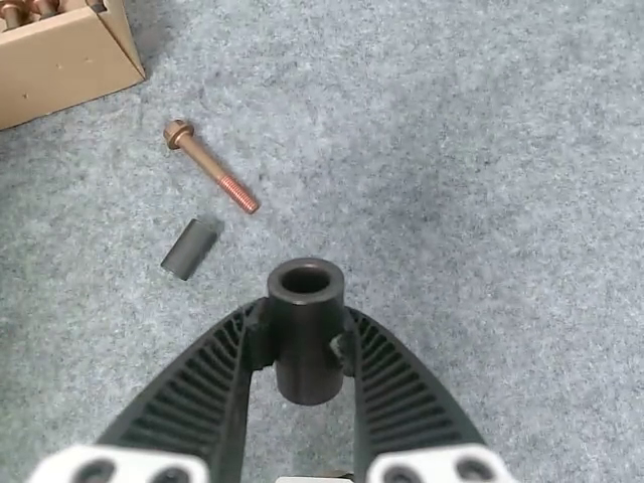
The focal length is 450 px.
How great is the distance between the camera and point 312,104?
0.992ft

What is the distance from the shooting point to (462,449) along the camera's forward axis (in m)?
0.08

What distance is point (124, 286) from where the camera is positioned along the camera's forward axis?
0.907 ft

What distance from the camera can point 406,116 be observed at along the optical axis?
0.989 feet

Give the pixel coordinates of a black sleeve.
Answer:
(305,336)

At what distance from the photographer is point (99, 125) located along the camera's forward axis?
29.9 cm

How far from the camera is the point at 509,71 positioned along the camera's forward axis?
309 millimetres

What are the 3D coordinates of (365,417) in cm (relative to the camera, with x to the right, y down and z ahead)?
(0.7, 3.5, 9.1)

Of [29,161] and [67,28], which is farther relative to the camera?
[29,161]

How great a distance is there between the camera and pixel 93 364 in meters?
0.27

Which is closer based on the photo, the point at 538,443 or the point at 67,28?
the point at 67,28

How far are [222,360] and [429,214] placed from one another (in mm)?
207

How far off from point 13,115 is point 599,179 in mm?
376

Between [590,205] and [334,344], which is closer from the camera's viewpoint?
[334,344]

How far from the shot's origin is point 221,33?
31.3cm

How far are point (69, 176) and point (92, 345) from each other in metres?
0.11

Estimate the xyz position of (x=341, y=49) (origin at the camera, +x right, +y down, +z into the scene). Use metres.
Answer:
(0.007, -0.131, 0.311)

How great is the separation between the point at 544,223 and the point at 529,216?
1.0 cm
